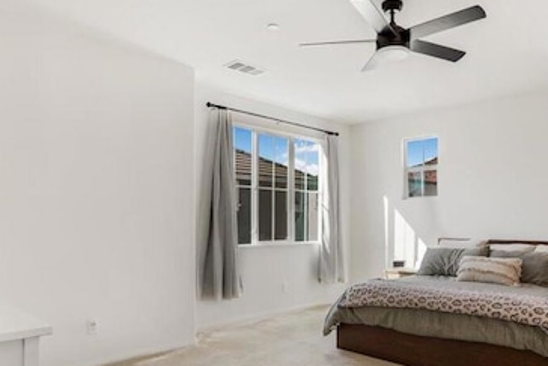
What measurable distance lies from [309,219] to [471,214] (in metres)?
2.02

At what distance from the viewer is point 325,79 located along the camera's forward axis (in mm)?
4525

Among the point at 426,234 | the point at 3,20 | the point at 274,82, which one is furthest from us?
the point at 426,234

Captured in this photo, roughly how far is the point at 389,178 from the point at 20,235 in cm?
428

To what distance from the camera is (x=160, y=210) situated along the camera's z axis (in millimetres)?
4177

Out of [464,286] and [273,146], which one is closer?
[464,286]

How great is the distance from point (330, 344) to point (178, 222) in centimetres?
178

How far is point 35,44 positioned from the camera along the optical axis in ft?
11.9

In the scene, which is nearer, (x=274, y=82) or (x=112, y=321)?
(x=112, y=321)

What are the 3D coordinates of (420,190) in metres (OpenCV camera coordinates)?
(1.92, 0.10, 5.80)

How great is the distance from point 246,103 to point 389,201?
2298 mm

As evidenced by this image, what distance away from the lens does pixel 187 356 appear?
387cm

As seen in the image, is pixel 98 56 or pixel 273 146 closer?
pixel 98 56

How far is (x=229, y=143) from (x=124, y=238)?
4.97 feet

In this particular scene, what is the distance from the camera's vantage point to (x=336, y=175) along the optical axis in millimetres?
6181

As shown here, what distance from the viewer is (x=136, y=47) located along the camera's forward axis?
3972mm

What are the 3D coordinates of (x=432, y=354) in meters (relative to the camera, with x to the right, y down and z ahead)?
(1.18, 1.27, 3.20)

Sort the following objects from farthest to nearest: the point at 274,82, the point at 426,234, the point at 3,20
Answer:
the point at 426,234 > the point at 274,82 > the point at 3,20

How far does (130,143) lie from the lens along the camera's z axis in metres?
4.04

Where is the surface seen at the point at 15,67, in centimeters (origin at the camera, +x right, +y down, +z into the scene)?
(-178, -79, 354)

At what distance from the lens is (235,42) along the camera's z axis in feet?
12.3

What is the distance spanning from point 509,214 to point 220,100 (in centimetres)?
340

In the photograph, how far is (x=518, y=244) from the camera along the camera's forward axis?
14.7 ft
